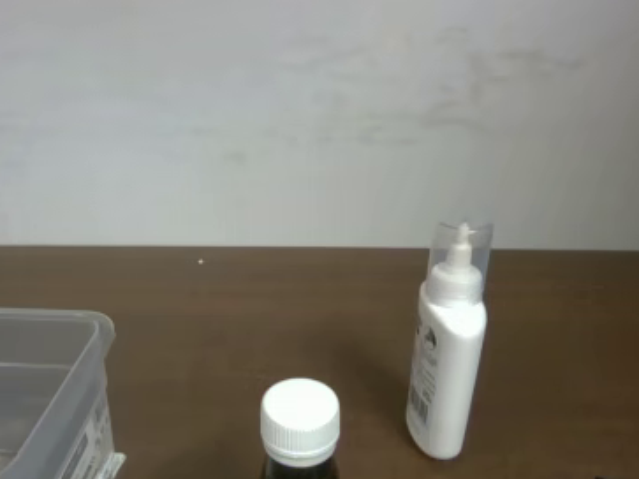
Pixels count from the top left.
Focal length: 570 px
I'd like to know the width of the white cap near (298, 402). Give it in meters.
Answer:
Around 0.028 m.
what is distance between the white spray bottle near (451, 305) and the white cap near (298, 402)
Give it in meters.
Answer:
Around 0.126 m.
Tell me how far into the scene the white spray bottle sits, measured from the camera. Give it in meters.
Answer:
Around 0.298 m.
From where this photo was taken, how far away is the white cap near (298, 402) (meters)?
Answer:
Around 0.214 m.
